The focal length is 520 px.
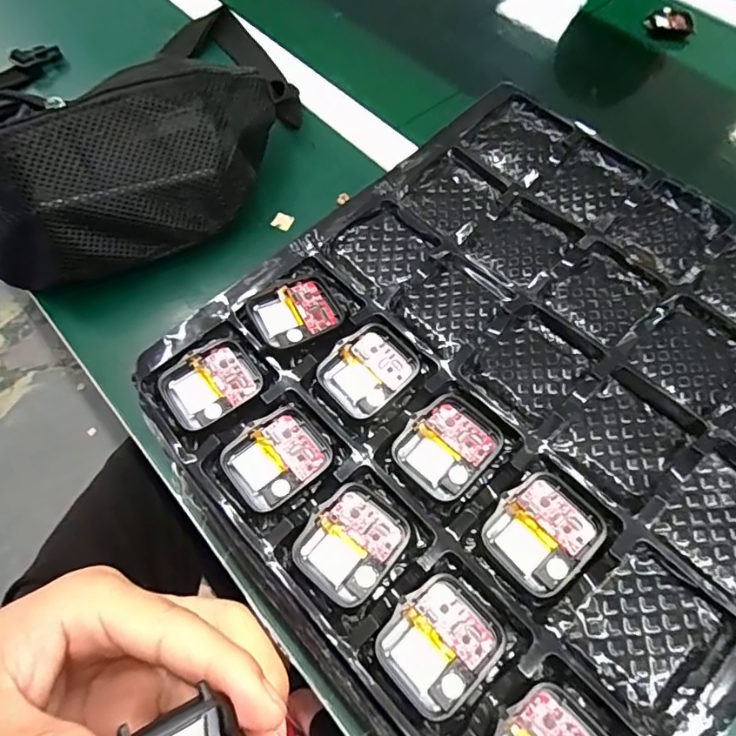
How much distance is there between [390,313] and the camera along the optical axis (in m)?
0.263

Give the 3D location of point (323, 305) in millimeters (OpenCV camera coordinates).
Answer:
(-23, -32, 264)

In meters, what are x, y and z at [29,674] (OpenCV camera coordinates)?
(-0.110, 0.099, 0.168)

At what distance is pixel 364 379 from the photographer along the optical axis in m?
0.247

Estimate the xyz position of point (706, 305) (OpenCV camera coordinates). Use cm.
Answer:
(16.9, -3.1, 25.9)

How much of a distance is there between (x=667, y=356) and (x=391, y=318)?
13.3 centimetres

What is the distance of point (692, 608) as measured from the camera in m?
0.197

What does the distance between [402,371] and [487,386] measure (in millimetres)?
40

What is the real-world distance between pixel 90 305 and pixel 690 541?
41.0cm

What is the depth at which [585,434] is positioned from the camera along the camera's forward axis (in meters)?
0.228

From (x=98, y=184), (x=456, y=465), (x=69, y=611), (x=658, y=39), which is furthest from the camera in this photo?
(x=658, y=39)

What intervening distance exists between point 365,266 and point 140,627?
191 mm

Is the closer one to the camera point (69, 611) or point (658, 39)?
point (69, 611)

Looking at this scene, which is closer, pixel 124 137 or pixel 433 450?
pixel 433 450

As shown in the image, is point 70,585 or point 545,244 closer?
point 70,585

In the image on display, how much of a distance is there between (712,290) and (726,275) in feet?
0.045

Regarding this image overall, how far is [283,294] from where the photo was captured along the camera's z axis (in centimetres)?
26.5

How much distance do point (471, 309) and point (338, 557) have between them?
0.136 meters

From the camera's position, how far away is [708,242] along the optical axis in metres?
0.276

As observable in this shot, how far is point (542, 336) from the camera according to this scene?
0.254 meters

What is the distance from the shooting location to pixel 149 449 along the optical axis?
35.1 cm

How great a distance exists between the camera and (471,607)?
20.2cm

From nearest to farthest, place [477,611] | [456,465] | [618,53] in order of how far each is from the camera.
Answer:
[477,611] → [456,465] → [618,53]
